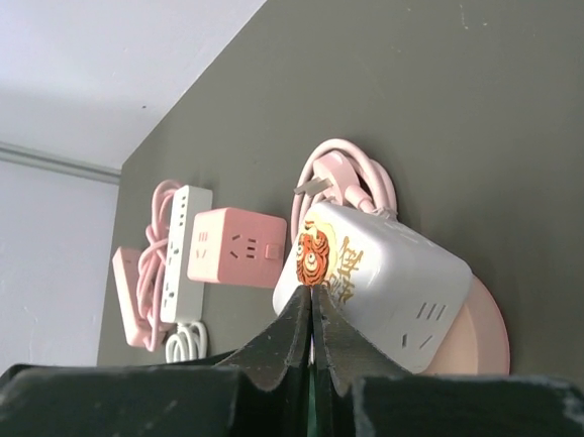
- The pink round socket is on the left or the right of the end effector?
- That's right.
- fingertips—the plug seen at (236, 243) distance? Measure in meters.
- Something like 0.176 meters.
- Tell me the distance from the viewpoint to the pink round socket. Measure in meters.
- Approximately 0.166 meters.
